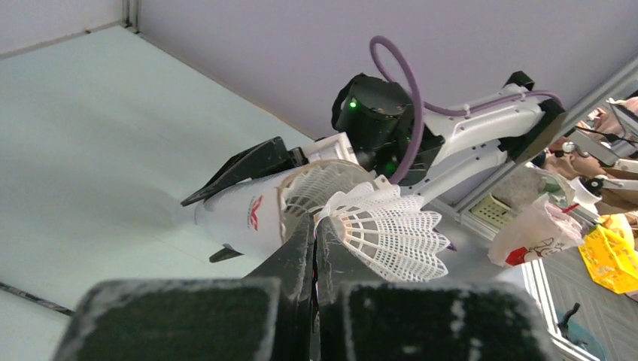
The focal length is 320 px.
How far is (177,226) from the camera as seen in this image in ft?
1.729

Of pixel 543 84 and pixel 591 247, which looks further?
pixel 591 247

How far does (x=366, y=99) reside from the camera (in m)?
0.297

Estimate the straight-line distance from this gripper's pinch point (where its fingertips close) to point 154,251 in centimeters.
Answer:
42.9

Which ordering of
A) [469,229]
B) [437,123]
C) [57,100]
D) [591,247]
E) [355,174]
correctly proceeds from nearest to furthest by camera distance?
[355,174] < [437,123] < [57,100] < [469,229] < [591,247]

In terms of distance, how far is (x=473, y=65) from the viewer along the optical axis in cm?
68.7

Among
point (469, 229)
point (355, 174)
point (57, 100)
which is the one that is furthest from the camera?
point (469, 229)

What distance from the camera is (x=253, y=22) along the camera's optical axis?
76.6cm

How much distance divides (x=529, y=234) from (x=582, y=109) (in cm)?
28.8

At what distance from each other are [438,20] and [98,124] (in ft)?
2.254

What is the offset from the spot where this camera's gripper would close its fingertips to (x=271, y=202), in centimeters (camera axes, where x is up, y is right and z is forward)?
(0.7, -2.2, 1.2)

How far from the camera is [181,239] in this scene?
517 mm

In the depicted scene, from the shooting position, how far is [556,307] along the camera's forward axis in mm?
868

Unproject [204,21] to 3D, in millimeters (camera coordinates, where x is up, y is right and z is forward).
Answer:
(398, -291, 799)

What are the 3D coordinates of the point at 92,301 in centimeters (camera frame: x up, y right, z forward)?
(-1.3, -2.4, 3.4)

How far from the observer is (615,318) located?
88.61 inches

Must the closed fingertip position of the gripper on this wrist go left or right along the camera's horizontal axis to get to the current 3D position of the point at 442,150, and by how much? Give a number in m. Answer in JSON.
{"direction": "right", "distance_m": 0.153}

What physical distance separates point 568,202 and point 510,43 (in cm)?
42.4

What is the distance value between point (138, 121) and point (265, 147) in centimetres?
47.8

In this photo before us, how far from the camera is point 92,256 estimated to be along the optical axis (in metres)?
0.446

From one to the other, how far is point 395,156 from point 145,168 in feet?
1.465

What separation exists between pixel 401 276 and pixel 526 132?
1.424 feet

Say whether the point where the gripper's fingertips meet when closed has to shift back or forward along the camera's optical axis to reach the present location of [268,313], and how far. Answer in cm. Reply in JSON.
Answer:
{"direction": "back", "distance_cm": 11.3}

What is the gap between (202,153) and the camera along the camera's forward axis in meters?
0.647

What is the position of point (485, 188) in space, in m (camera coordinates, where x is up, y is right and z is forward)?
(-0.019, 0.430, 0.842)

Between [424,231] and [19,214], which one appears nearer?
[424,231]
